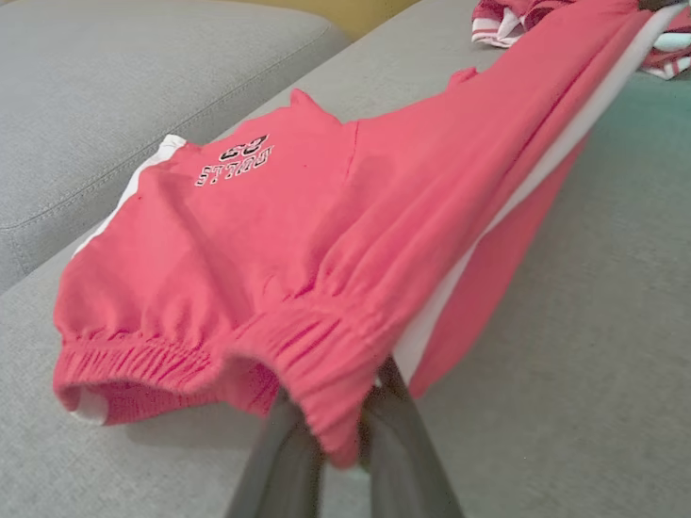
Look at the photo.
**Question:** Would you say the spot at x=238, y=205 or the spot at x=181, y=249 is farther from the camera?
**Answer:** The spot at x=238, y=205

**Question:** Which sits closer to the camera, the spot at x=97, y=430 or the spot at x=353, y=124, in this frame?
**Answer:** The spot at x=97, y=430

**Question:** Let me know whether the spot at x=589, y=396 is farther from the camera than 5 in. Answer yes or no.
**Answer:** Yes

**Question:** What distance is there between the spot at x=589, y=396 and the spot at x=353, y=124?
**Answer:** 8.2 in

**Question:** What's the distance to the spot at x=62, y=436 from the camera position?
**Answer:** 8.0 in

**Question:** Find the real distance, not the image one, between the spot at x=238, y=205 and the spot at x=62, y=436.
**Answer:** 5.9 in

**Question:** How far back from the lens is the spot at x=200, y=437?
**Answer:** 7.5 in

